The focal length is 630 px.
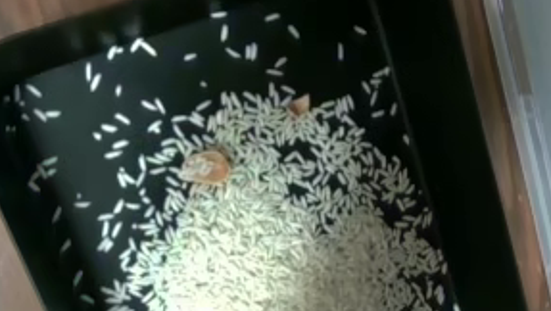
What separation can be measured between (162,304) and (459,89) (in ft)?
0.512

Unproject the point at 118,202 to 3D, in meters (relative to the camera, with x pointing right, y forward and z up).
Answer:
(-0.064, 0.253, -0.019)

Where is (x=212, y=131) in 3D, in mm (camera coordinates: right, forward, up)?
(-27, 265, 10)

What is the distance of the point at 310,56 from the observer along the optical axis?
0.281 meters

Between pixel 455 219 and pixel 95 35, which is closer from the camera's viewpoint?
pixel 95 35

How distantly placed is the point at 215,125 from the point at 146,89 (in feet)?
0.105

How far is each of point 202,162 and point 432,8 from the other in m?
0.114

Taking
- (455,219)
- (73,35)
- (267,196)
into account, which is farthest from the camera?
(455,219)

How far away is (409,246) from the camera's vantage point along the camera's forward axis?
302 millimetres

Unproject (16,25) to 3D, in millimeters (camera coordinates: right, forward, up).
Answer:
(-99, 241, 49)

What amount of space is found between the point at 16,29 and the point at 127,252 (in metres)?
0.096

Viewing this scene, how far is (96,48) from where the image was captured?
0.246 m

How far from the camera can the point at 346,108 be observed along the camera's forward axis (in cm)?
28.8

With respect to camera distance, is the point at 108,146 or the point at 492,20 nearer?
the point at 108,146

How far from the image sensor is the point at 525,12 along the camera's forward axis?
1.042 ft

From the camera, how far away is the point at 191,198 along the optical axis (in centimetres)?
26.3

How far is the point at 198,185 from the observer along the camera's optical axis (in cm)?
26.4

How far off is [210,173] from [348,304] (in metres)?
0.091

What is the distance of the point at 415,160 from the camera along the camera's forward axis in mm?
301

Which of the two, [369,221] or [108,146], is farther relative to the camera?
[369,221]

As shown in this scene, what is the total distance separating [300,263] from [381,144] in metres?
0.067

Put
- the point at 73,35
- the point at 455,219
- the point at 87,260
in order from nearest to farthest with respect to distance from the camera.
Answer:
the point at 73,35, the point at 87,260, the point at 455,219

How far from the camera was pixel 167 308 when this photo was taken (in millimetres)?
260
